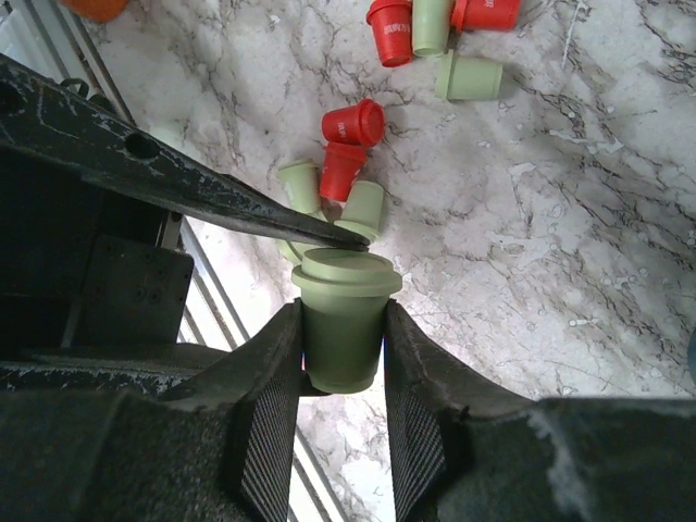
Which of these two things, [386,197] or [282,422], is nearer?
[282,422]

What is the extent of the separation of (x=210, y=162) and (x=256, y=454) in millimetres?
378

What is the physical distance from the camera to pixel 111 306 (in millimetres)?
154

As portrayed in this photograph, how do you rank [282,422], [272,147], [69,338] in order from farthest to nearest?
[272,147] → [69,338] → [282,422]

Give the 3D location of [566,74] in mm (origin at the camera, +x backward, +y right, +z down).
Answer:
(-298, 152, -133)

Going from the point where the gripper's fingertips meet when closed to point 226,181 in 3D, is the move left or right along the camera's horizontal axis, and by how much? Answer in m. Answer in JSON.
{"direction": "left", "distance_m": 0.034}

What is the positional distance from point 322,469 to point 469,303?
185mm

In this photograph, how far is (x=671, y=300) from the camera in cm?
27.3

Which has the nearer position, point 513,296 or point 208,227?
point 513,296

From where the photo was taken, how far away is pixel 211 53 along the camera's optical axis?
0.407m

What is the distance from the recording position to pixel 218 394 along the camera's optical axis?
7.3 cm

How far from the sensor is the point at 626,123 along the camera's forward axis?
0.934ft

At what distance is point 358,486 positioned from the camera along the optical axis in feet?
1.127

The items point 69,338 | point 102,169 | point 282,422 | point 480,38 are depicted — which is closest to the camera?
point 282,422

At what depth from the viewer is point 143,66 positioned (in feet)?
1.435

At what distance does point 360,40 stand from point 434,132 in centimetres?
10.4

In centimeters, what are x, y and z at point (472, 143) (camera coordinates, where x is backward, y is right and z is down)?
(-32.0, 9.2, -9.0)

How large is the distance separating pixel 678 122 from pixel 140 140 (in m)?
0.318

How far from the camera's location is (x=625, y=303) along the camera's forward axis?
0.282 metres

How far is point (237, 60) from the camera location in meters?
0.396

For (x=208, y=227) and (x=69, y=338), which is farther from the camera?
(x=208, y=227)

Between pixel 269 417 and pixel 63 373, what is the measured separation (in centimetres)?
7.7

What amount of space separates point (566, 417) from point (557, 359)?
29.7 centimetres

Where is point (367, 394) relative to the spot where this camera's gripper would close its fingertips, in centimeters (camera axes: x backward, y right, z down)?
(-19.4, 1.9, 8.7)

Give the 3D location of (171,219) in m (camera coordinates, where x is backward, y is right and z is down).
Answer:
(-0.180, -0.076, -0.019)

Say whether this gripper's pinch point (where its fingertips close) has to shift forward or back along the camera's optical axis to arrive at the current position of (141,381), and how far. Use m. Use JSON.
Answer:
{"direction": "back", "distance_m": 0.023}

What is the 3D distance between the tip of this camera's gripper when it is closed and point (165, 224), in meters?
0.084
